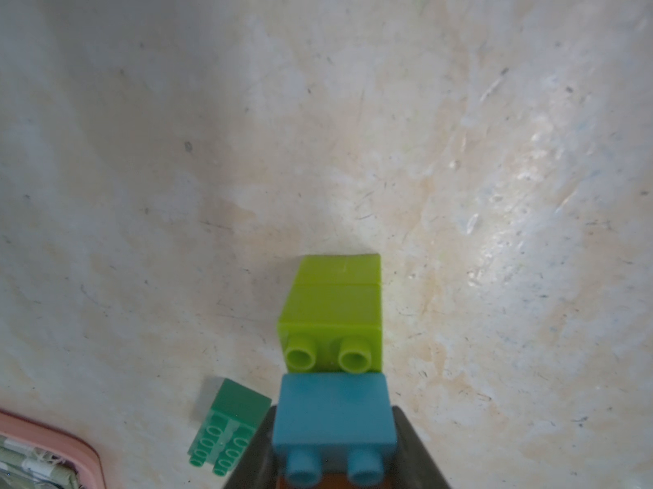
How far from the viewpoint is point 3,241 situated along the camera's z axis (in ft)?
0.402

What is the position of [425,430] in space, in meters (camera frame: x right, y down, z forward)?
(0.057, 0.100, 0.152)

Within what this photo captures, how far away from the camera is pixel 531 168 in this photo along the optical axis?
0.082m

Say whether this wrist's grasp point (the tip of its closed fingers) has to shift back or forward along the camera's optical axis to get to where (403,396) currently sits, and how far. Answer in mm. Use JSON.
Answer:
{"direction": "forward", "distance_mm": 47}

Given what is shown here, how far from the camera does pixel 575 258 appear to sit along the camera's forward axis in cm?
9.3

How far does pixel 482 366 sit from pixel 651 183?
0.084 meters

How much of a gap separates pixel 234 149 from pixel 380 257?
0.201 ft

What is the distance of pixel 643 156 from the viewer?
7.7cm

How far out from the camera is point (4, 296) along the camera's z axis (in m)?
0.141

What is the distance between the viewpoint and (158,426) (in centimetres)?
19.0

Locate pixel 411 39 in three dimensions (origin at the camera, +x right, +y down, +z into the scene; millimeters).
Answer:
(22, -49, 72)

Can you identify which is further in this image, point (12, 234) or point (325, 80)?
point (12, 234)

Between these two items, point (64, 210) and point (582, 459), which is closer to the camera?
point (64, 210)

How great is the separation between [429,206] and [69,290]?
0.169 m

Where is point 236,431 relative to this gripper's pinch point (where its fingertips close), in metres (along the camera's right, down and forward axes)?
(-0.051, 0.042, 0.055)

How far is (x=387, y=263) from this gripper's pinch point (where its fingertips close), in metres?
0.055

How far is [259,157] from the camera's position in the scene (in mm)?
91

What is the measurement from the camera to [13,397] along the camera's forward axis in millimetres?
196

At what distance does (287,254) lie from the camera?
0.353 ft

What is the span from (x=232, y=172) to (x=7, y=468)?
13.94 inches

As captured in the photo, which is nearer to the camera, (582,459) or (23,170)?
(23,170)

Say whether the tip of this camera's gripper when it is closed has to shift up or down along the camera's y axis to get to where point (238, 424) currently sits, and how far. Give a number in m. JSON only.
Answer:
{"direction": "down", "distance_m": 0.037}

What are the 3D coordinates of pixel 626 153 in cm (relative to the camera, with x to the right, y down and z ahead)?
(8.4, -2.4, 7.7)

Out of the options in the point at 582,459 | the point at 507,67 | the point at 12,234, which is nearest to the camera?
the point at 507,67

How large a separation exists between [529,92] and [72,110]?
0.137m

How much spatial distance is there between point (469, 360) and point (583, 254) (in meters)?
0.059

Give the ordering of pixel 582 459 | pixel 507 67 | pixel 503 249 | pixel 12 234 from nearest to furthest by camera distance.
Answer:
pixel 507 67 → pixel 503 249 → pixel 12 234 → pixel 582 459
